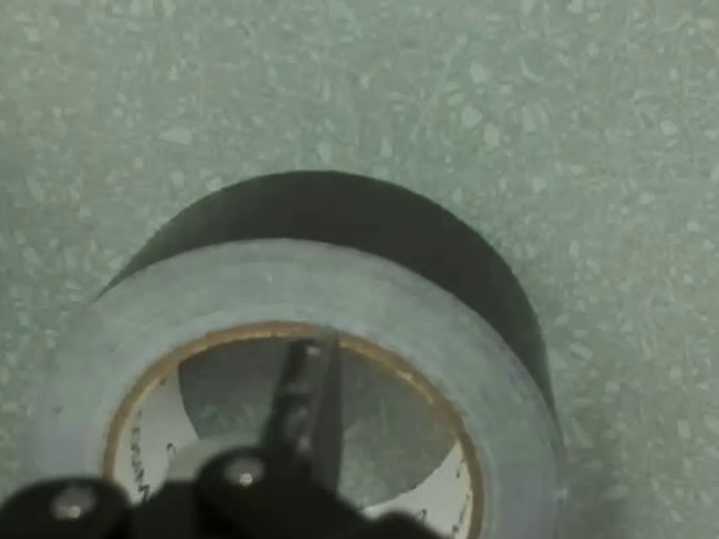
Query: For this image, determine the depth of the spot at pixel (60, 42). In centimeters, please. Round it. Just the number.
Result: 23
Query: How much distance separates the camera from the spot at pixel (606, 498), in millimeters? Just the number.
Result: 260
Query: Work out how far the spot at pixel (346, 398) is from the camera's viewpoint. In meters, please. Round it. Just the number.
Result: 0.26
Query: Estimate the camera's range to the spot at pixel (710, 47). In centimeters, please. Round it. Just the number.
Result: 22
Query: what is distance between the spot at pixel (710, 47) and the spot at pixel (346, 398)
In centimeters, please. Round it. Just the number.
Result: 13
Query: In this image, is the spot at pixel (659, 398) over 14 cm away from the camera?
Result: yes
